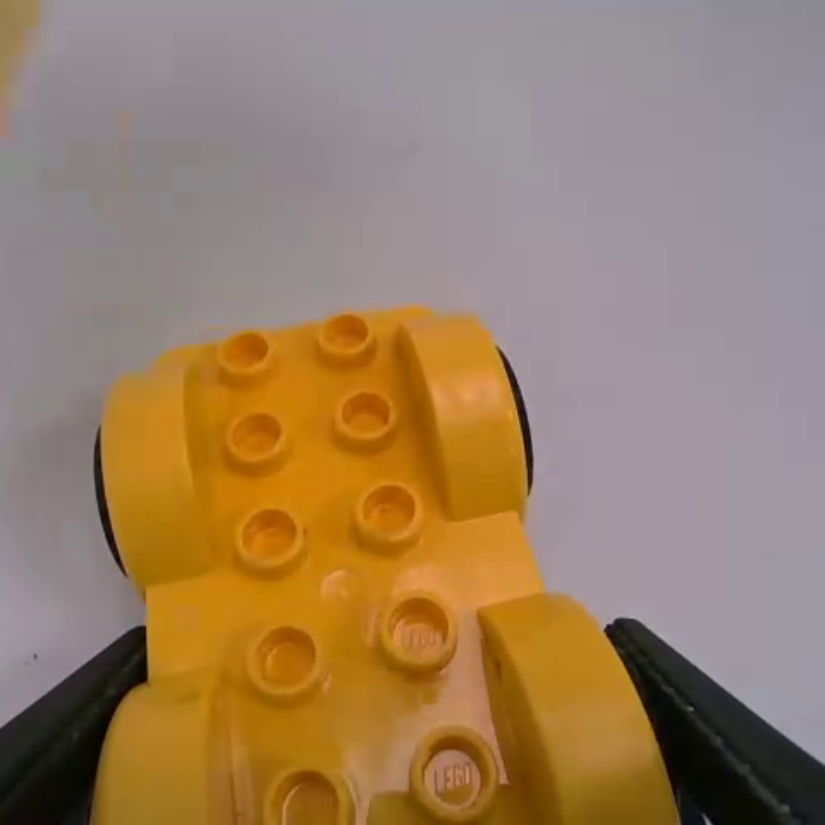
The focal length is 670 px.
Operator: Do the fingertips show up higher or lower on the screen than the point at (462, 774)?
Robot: Higher.
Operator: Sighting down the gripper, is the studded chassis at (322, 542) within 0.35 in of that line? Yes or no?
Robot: No.
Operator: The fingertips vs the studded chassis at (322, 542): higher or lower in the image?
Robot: Lower.
